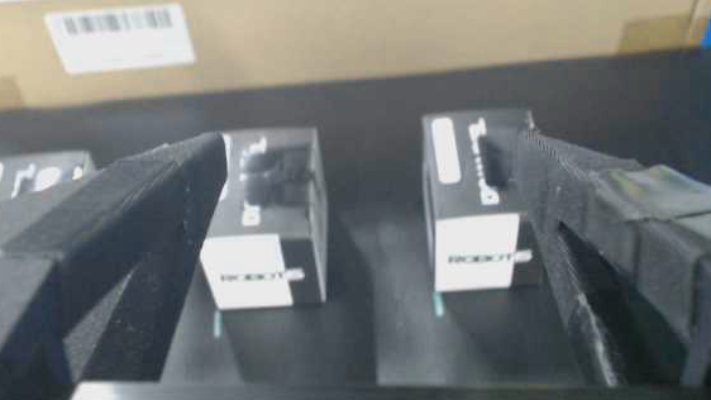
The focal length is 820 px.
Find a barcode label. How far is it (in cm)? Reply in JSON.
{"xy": [133, 37], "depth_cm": 43.1}
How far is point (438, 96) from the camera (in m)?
0.451
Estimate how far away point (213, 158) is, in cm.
14.7
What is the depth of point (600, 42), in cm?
45.8
